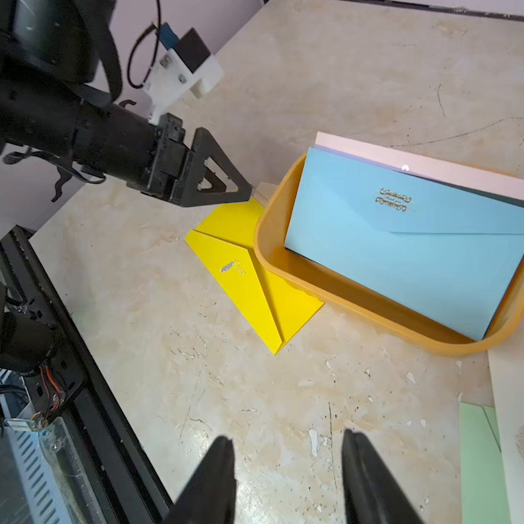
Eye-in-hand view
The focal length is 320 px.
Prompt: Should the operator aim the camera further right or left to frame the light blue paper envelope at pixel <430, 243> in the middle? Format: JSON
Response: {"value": "right"}

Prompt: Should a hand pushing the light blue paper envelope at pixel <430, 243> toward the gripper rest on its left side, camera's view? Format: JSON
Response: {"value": "no"}

